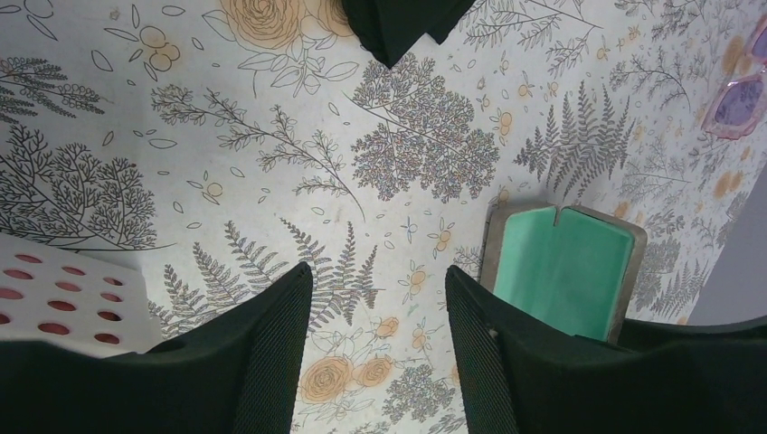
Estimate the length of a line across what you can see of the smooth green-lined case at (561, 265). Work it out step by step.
Real size ≈ 10.9 cm
Edge pixels: (487, 243), (632, 287)
Size in pixels = sqrt((632 - 487)^2 + (287 - 243)^2) = 152 px
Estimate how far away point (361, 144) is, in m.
0.231
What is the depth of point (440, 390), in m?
0.352
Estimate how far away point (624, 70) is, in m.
0.332
